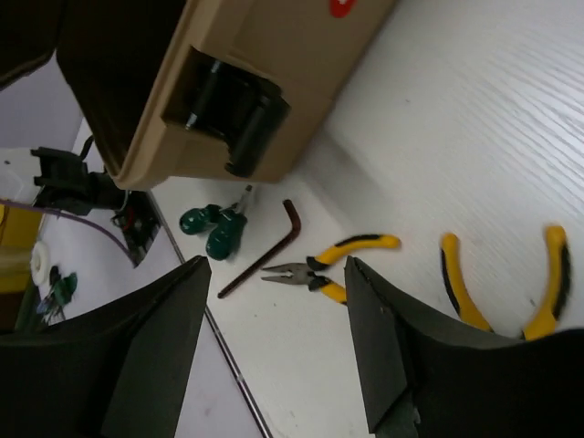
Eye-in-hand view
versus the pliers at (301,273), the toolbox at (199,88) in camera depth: closer
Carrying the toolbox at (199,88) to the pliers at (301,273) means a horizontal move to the right in the frame.
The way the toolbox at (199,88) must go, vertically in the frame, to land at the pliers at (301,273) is down.
